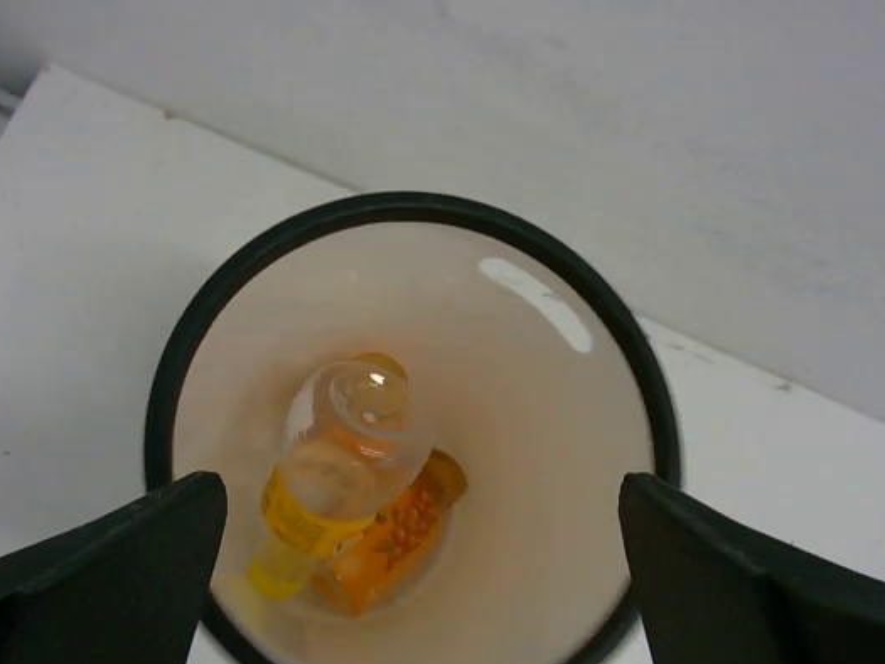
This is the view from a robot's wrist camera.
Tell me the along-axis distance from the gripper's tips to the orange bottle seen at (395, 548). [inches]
Roughly 2.3 inches.

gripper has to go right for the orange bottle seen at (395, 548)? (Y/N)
N.

